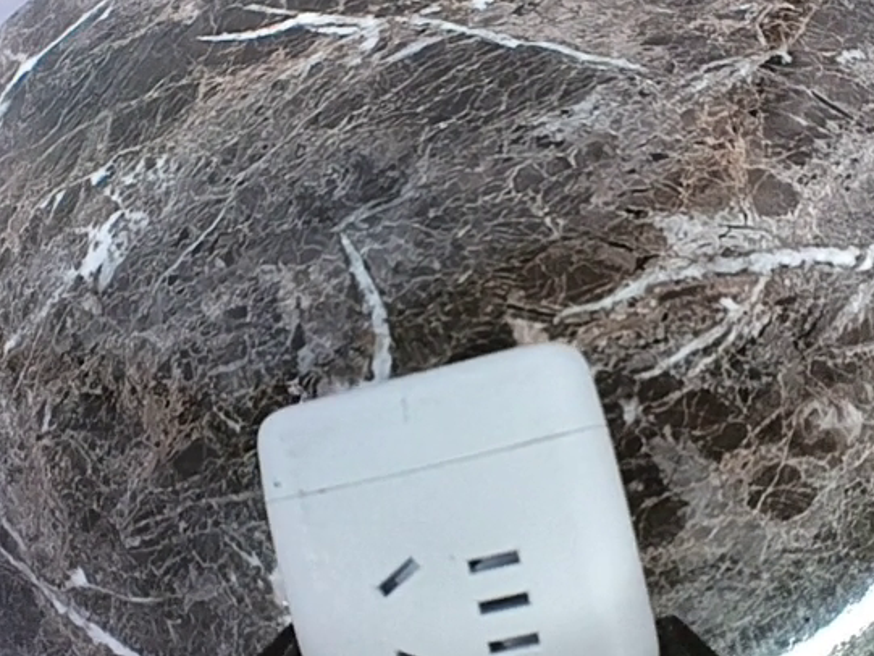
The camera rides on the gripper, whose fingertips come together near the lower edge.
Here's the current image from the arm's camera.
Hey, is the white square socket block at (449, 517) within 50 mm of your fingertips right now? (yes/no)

yes

